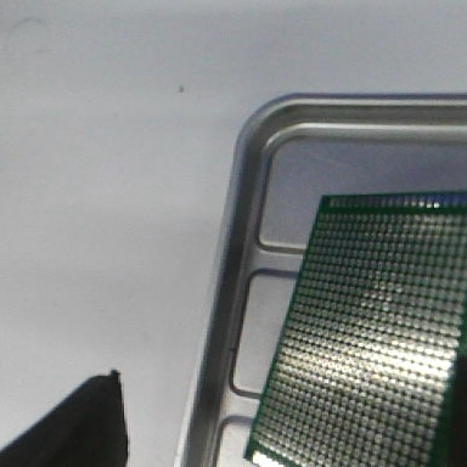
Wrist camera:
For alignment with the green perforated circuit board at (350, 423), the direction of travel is right.
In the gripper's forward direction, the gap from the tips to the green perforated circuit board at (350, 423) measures 13 millimetres.
